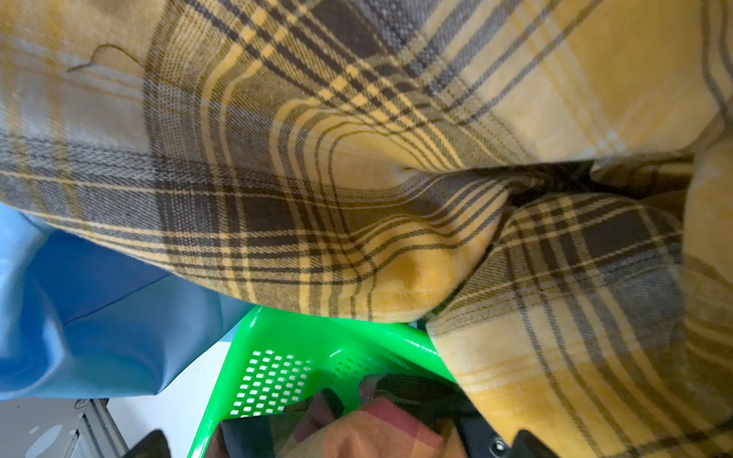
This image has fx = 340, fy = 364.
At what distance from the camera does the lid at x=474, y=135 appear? I can't find the lid in this picture.
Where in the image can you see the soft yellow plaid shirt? x=373, y=137
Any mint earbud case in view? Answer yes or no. No.
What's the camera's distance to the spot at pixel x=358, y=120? 16.1 cm.
